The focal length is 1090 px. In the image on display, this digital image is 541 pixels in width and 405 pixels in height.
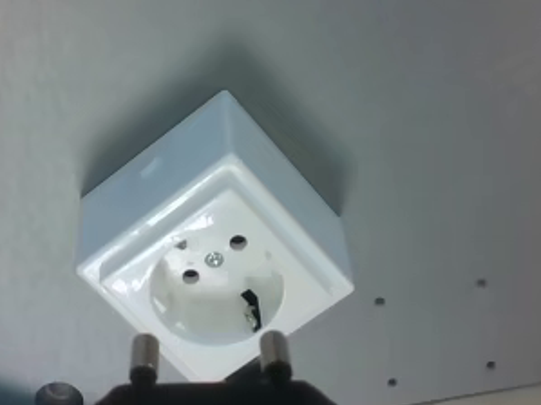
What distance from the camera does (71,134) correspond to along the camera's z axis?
1.162ft

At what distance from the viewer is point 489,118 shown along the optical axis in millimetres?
365

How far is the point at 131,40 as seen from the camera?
1.114 ft

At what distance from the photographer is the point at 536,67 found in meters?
0.358

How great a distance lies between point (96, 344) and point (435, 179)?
130 mm

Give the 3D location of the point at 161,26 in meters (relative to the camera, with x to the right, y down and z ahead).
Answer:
(-0.032, -0.052, 0.338)

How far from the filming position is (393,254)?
388 mm

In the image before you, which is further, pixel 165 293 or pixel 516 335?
pixel 516 335

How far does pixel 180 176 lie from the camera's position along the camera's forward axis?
32.4cm

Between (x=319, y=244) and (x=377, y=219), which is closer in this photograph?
(x=319, y=244)

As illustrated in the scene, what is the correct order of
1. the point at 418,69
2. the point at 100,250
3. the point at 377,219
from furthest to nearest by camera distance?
the point at 377,219, the point at 418,69, the point at 100,250

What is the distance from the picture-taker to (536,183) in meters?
0.379

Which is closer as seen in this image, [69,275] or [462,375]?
[69,275]

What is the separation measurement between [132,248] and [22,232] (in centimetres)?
6.3

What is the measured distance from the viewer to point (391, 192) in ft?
1.232

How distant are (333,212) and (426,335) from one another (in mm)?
63

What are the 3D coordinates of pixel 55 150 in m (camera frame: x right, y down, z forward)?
(-0.067, -0.016, 0.357)

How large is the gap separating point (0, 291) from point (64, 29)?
0.100 m

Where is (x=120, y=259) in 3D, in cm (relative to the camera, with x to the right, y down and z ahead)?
(-4.3, 1.7, 32.6)

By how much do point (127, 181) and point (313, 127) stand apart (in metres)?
0.062

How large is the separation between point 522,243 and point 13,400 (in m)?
0.188

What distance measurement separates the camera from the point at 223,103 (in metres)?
0.342

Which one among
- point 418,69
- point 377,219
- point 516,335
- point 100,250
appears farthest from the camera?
point 516,335
